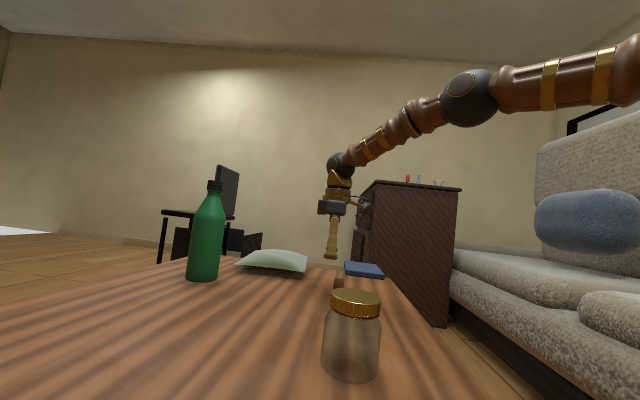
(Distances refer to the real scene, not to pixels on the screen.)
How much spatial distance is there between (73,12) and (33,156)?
1936 millimetres

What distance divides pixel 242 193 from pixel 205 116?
1133 millimetres

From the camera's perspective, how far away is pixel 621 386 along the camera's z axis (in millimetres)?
646

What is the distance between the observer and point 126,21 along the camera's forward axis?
3064 millimetres

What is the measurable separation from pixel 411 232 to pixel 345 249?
143.6 cm

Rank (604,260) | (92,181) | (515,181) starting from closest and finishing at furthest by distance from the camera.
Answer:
(604,260)
(515,181)
(92,181)

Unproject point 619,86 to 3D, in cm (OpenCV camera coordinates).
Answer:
(34.2, -13.0, 28.7)

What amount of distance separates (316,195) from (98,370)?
285.6 cm

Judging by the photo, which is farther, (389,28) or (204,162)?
(204,162)

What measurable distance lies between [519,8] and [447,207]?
2.105 metres

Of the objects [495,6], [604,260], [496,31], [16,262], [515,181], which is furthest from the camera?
[515,181]

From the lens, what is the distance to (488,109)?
0.401 m

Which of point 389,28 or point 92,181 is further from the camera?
point 92,181

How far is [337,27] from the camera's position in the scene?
9.050ft

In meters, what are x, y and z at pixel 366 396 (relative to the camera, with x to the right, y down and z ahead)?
(0.050, 0.210, 0.269)

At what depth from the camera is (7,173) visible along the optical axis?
3414mm

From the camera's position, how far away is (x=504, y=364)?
1270mm

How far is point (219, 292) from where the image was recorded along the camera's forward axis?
0.531 metres

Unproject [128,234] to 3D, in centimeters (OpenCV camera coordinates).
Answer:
(-246.0, 44.3, 323.4)

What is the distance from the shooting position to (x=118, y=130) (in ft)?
10.975

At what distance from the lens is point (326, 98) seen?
10.426 ft

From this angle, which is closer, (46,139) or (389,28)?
(389,28)

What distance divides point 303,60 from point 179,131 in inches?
72.97
